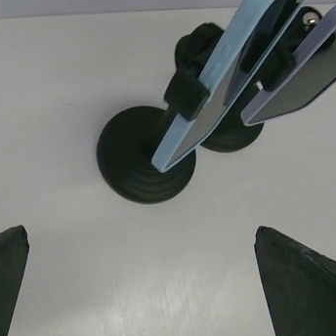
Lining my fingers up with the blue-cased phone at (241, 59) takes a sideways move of 5.4 cm to the right.
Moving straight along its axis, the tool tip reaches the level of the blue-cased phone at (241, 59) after 10.8 cm.
